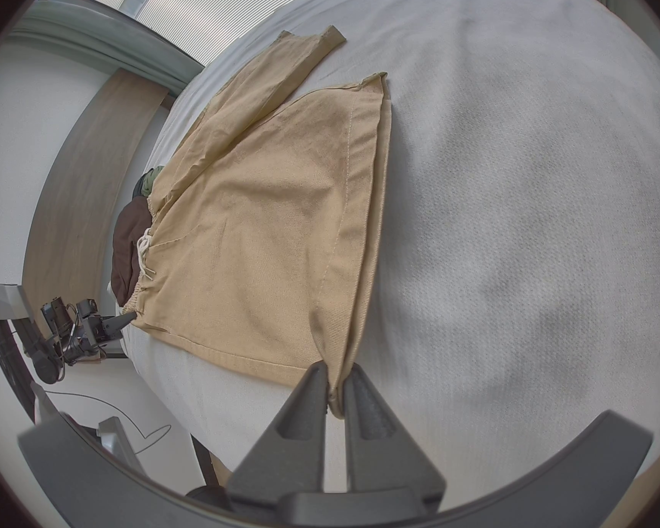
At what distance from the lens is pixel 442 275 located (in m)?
0.095

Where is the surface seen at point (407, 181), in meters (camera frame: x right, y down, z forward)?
(0.047, -0.050, 0.110)

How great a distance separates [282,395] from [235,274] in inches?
4.37

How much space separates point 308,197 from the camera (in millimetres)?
141

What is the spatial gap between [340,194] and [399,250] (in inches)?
2.10

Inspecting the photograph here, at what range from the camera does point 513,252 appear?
77mm

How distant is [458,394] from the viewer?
0.264 feet

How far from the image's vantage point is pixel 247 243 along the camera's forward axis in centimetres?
16.9

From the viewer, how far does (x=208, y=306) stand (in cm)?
18.9

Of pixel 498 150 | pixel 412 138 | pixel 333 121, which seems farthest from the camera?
pixel 333 121

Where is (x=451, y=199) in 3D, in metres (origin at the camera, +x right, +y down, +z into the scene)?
(0.067, -0.036, 0.096)

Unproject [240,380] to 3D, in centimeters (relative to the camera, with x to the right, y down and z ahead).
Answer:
(-8.4, 11.0, 16.3)

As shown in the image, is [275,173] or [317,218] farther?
[275,173]

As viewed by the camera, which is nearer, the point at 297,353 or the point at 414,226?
the point at 414,226

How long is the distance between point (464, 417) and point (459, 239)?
96mm

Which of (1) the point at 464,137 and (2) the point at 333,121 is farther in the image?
(2) the point at 333,121

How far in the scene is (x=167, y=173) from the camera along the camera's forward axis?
0.276 metres

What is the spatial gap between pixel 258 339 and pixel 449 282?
0.465ft

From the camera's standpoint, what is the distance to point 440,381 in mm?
87

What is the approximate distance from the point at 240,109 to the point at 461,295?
0.293 m

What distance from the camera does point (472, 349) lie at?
0.268 feet

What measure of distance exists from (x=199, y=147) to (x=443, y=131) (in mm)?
298

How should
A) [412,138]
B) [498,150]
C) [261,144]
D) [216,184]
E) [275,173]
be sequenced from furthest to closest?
[216,184], [261,144], [275,173], [412,138], [498,150]
